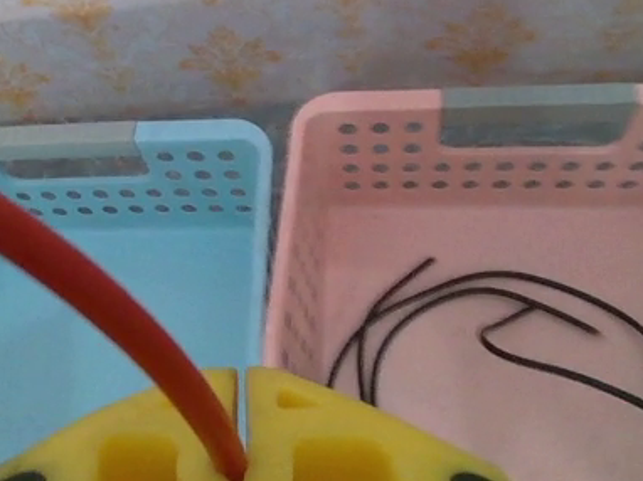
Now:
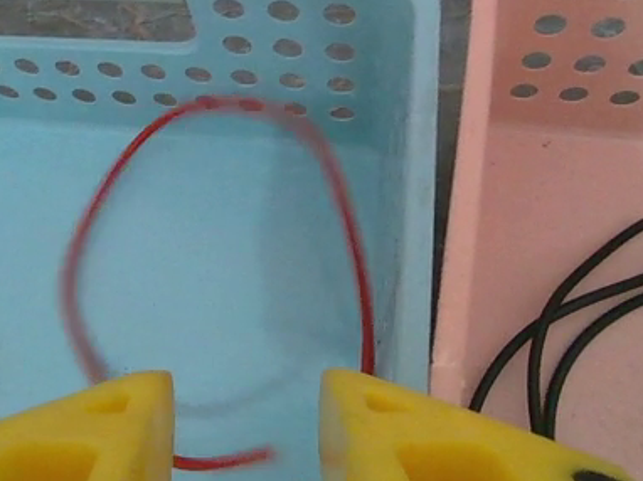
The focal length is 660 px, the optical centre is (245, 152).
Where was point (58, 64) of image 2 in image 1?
[68, 193]
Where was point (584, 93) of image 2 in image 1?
[386, 184]
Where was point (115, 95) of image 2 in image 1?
[104, 208]
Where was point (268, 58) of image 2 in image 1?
[192, 181]
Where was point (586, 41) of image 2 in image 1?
[372, 156]
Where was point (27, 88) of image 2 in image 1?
[48, 209]
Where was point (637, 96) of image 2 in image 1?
[415, 183]
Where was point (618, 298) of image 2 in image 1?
[414, 306]
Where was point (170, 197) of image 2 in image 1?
[144, 271]
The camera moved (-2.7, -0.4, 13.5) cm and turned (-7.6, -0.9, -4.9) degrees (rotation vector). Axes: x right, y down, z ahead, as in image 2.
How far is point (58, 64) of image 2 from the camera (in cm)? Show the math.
Same point in image 1: (68, 193)
Lens distortion: small
Corrected for the turn = (68, 193) rotated by (7.6, 0.9, 4.9) degrees = (80, 91)
Parallax in y = 91 - 64 = 27 px
Pixels from centre = 91 - 152 = -61 px
Depth = (focal length * move down - pixels from centre * move ahead) / parallax = (660 * (-0.4) - (-61) * 13.5) / 27 = (-264 - (-823.5)) / 27 = 559.5 / 27 = 20.7 cm
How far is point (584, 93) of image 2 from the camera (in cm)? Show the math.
Same point in image 1: (386, 184)
Lens distortion: small
Corrected for the turn = (386, 184) rotated by (7.6, 0.9, 4.9) degrees = (398, 109)
Parallax in x = 398 - 584 = -186 px
Pixels from centre = 398 - 245 = 153 px
Depth = (focal length * move right - pixels from centre * move ahead) / parallax = (660 * (-2.7) - 153 * 13.5) / (-186) = (-1782 - 2065.5) / (-186) = -3847.5 / (-186) = 20.7 cm
